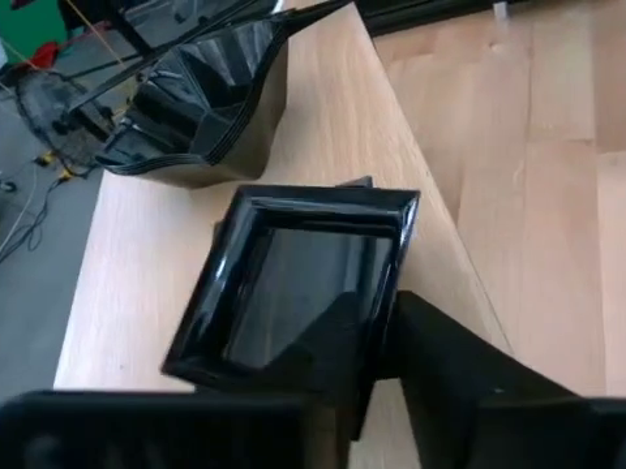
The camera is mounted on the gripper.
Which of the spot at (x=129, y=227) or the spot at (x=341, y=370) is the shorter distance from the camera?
the spot at (x=341, y=370)
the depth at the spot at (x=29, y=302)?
231.6 cm
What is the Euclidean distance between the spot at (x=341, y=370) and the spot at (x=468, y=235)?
26.7 cm
